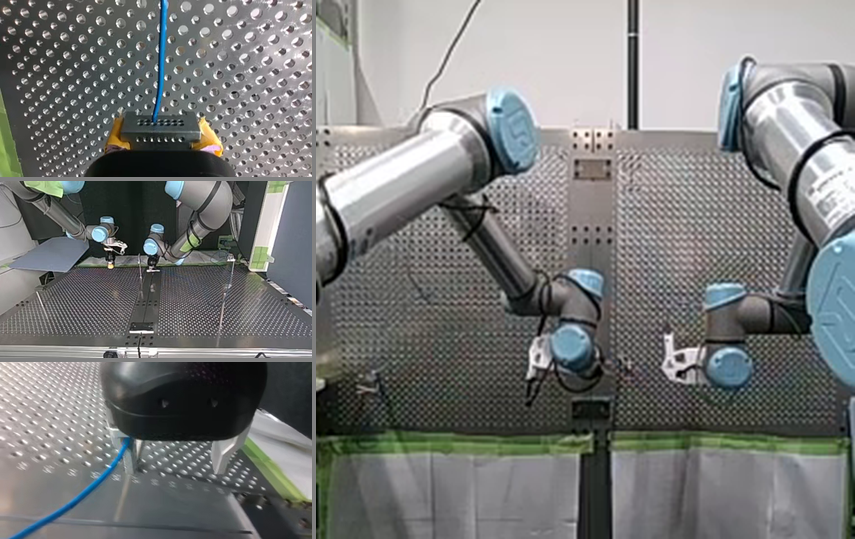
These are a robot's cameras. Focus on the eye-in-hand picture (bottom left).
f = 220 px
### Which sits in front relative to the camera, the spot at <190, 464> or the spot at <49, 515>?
spot at <49, 515>

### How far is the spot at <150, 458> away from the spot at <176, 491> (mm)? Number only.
56

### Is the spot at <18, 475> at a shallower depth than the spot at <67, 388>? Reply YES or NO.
YES

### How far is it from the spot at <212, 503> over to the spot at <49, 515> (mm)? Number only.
153

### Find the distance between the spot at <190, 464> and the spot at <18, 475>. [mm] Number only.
186

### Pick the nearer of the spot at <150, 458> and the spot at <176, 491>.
spot at <176, 491>

